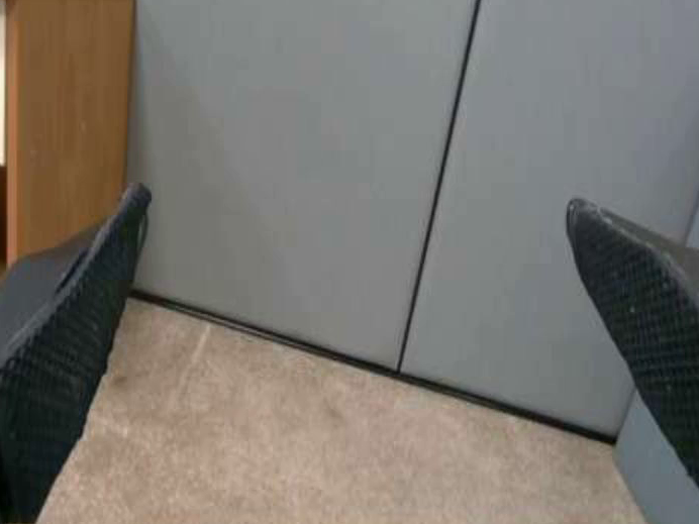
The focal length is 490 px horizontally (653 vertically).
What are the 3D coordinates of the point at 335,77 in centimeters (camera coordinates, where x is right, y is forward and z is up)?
(-2.3, 80.2, 23.0)

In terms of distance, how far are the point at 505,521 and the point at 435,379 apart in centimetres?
24.2

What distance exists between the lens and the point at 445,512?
70.7 cm

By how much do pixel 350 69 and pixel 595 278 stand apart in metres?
0.725

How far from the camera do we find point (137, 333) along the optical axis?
839 millimetres

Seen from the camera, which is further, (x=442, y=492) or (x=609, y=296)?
(x=442, y=492)

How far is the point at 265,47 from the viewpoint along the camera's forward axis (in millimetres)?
794

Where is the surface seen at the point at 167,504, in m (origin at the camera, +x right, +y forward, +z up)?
(-0.221, 0.594, -0.219)

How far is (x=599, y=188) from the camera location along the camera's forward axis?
827 millimetres

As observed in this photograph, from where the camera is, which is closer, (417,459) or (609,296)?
(609,296)

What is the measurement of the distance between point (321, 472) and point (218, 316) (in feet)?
1.110

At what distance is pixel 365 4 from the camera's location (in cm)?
77.1

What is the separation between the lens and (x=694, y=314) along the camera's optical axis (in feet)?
0.284

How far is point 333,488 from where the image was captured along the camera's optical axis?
0.684 meters

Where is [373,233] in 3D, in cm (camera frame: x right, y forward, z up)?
(4.0, 86.8, 3.8)

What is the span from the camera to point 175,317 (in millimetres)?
904

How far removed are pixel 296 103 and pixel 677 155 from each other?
62.0cm

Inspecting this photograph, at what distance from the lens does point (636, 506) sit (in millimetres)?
828

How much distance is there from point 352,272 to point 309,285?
0.080m

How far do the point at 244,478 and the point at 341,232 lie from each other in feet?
1.160
